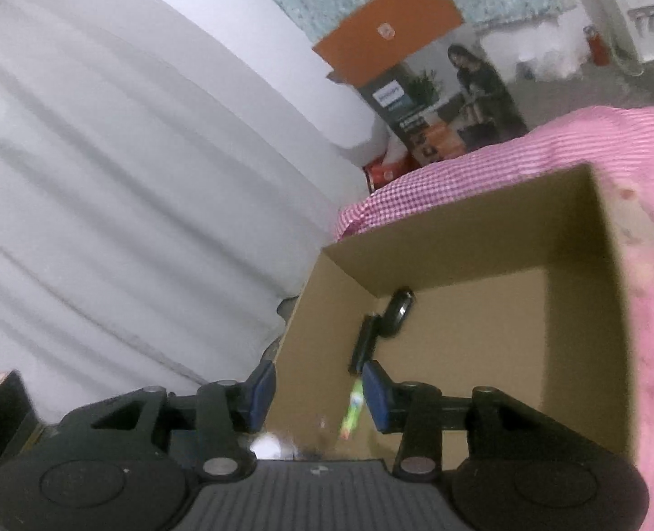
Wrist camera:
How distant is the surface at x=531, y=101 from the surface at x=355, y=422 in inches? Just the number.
56.3

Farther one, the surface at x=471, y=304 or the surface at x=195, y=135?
surface at x=195, y=135

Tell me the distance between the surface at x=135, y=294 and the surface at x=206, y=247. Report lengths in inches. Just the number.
13.3

